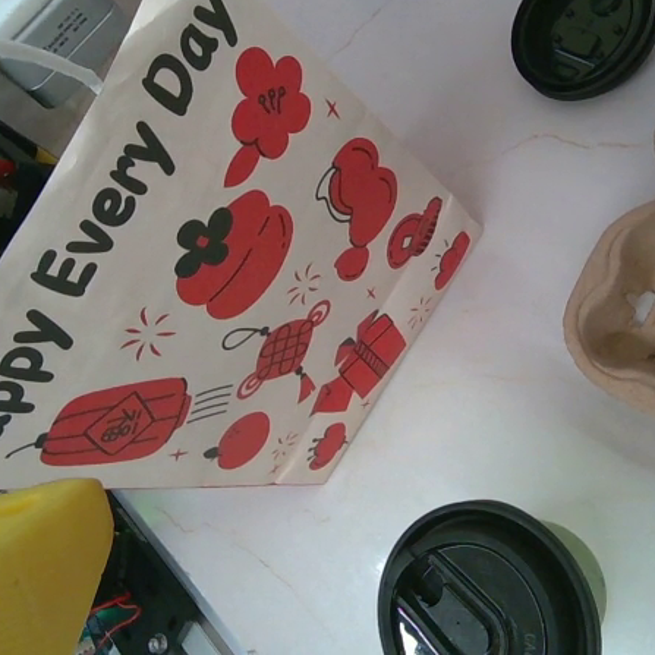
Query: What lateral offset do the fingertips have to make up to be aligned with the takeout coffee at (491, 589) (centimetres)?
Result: 3.7 to the right
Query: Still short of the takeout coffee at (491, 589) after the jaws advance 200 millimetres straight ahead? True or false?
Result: false
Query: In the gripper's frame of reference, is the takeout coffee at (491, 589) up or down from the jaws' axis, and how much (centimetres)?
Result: 11.8 down
